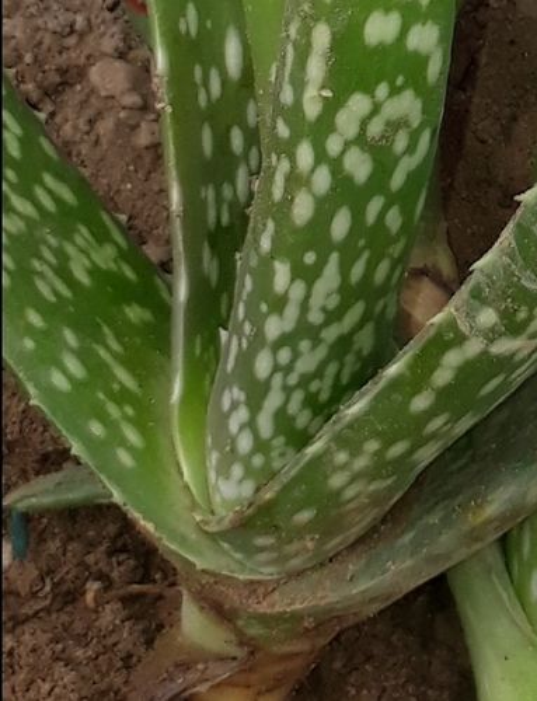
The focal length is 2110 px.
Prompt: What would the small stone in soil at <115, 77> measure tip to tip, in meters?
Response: 0.017 m.

